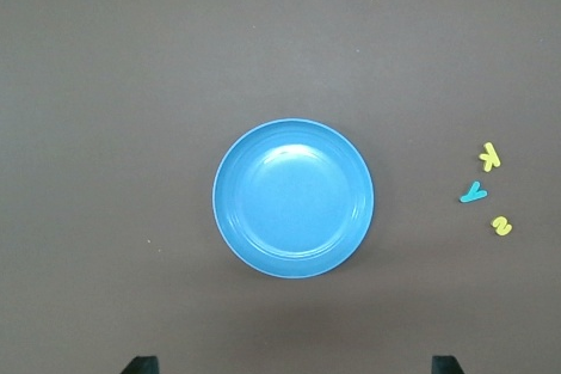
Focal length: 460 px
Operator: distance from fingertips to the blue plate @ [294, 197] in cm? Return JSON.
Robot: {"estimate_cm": 42.7}
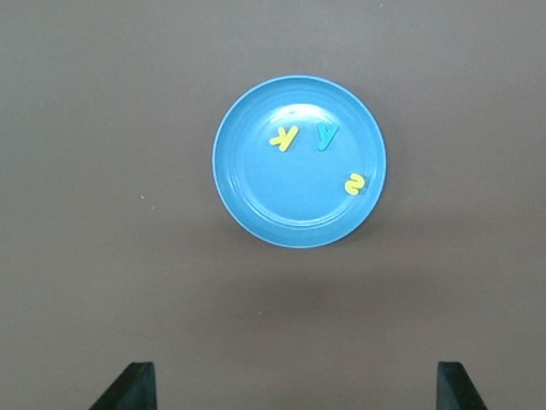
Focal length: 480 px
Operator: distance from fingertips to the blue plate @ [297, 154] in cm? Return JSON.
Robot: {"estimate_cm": 41.1}
